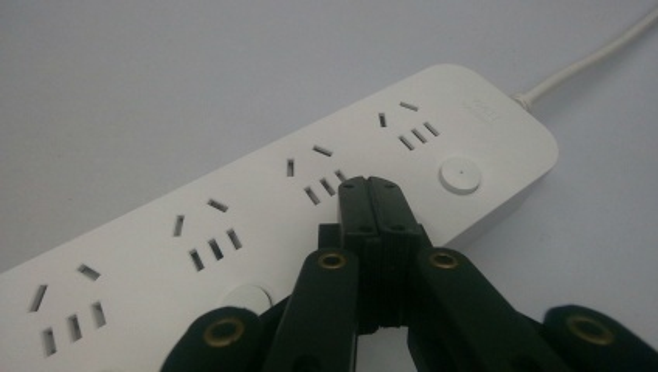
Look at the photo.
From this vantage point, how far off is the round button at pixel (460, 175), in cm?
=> Around 11.8 cm.
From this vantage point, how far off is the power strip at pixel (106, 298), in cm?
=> Around 9.7 cm.
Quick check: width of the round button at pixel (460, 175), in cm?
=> It's about 1.4 cm across.
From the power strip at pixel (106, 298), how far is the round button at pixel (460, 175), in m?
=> Around 0.118 m, point to point.
